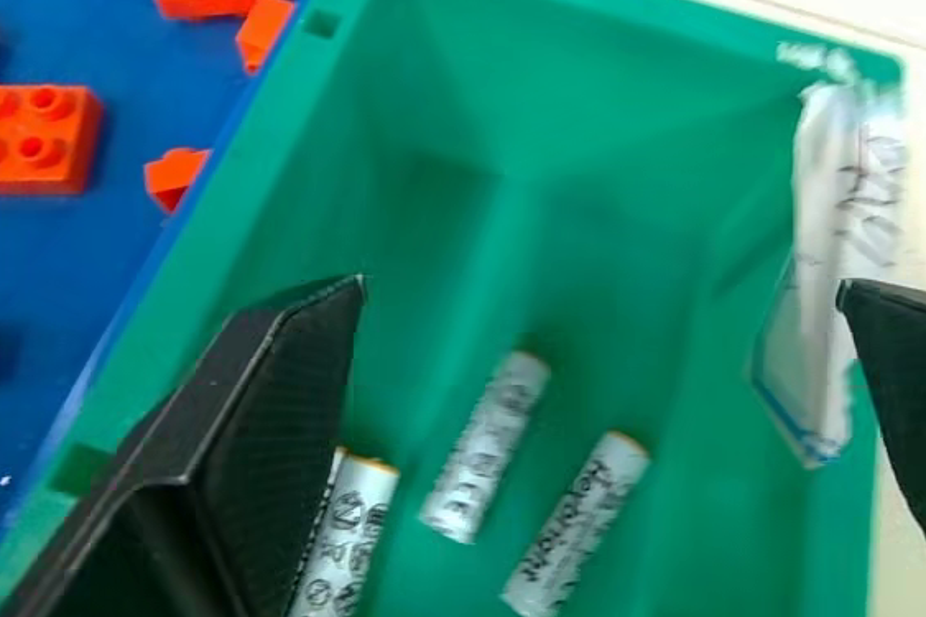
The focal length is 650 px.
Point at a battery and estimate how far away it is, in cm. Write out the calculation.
Pixel: (541, 583)
Opposite edges: (521, 615), (634, 439)
Apparent size = √((634 - 521)² + (615 - 439)²) = 209 px
Real size ≈ 5.2 cm
Distance from the camera = focal length · real size / apparent size = 650 · 5.2 / 209 = 16.2 cm
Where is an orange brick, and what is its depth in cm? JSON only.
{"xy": [41, 129], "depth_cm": 18.2}
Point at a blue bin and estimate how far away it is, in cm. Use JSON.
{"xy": [68, 22], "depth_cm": 20.6}
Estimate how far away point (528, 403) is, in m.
0.176
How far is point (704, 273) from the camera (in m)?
0.196
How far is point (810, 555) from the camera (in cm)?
10.2
